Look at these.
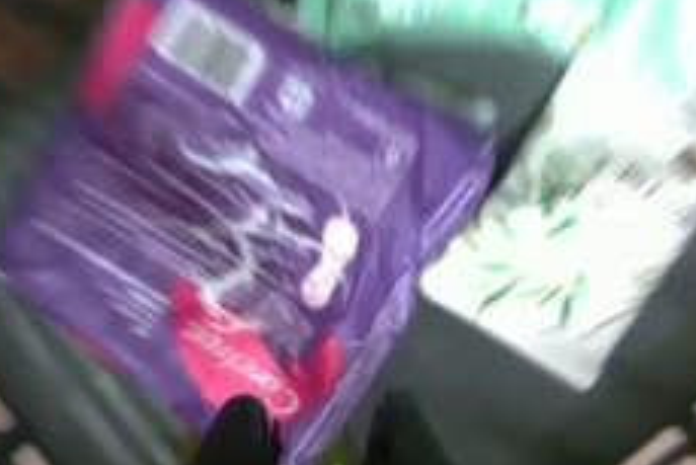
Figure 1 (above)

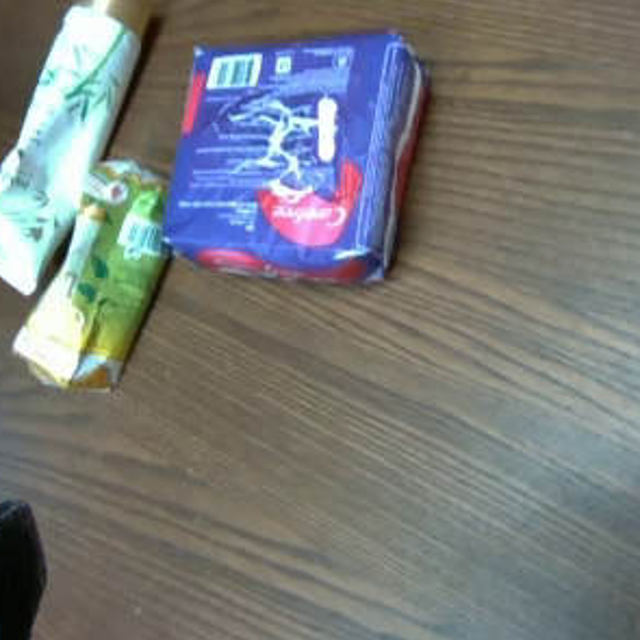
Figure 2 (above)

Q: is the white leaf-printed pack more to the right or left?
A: left
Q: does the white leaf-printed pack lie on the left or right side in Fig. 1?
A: right
